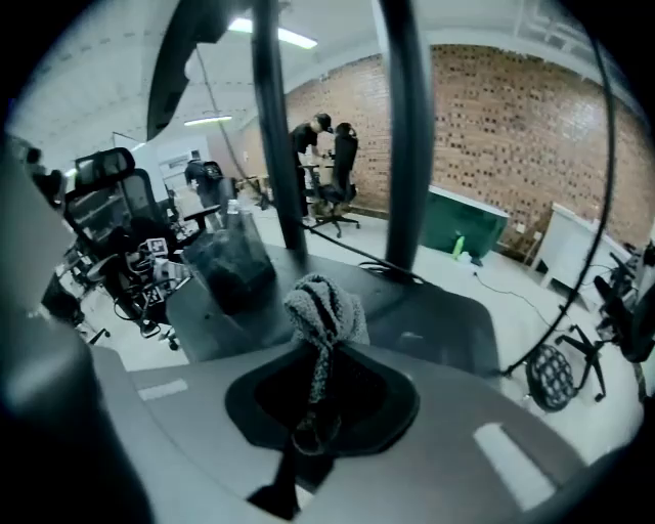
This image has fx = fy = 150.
Query: Range to the point at x=336, y=214, in centimetres?
Result: 201.4
Query: Which is more close to camera, the point at x=224, y=347 or the point at x=374, y=201?
Result: point at x=224, y=347
Query: If you measured from the camera, would the point at x=245, y=213 or the point at x=388, y=277 be closer?
Result: point at x=245, y=213
Query: Please report how much more distance separates the camera from the point at x=372, y=204 than from the point at x=293, y=238. (Unit: centimetres)
Result: 204.6
